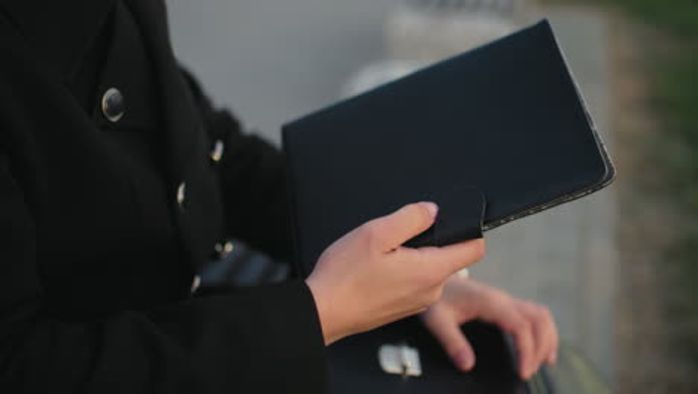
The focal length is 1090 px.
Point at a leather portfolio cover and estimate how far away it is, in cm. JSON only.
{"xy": [446, 147], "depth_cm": 81.5}
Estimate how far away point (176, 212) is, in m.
0.844
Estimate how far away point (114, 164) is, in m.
0.779
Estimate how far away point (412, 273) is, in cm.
75.9
